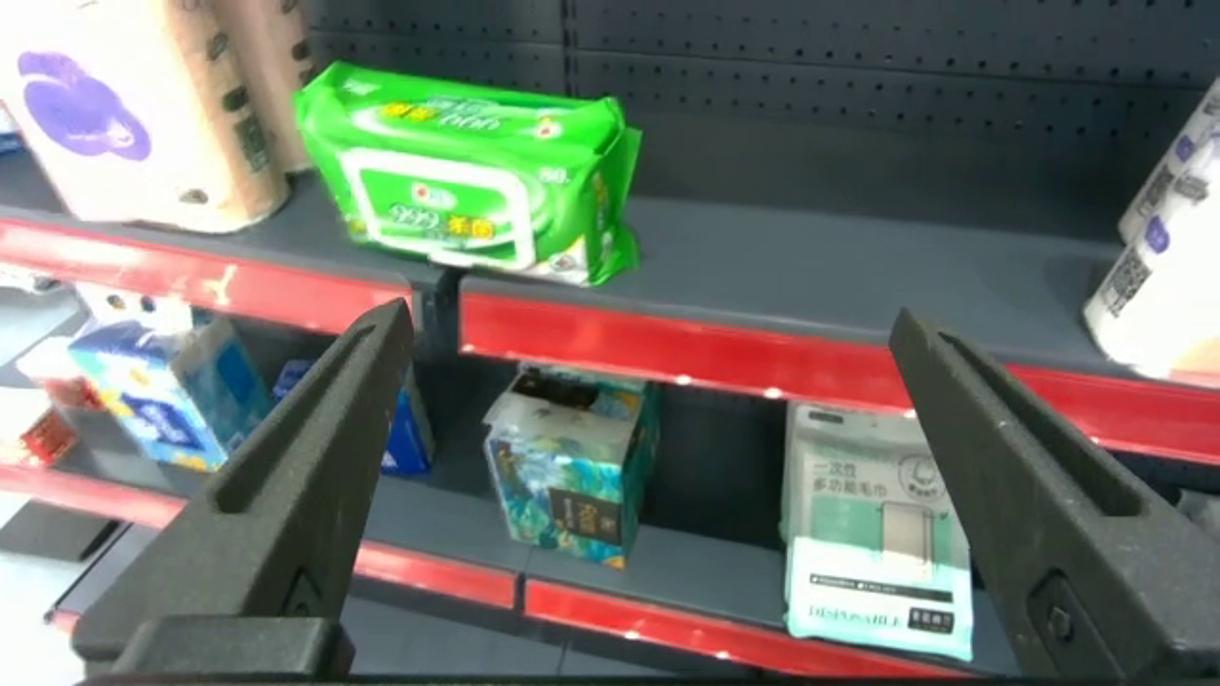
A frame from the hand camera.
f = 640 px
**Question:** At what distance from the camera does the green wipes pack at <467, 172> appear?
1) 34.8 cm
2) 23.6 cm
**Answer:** 1) 34.8 cm

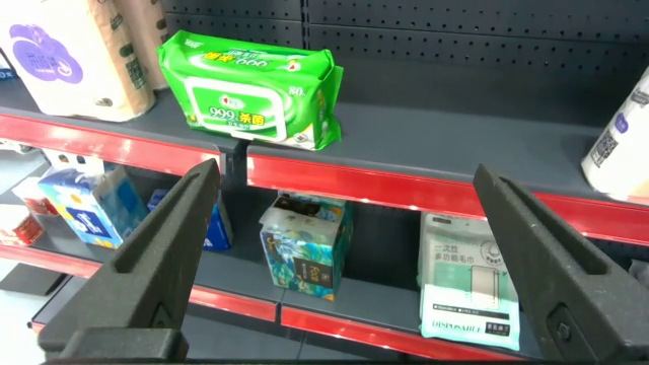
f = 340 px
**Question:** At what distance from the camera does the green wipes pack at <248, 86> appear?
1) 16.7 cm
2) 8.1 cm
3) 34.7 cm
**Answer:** 3) 34.7 cm

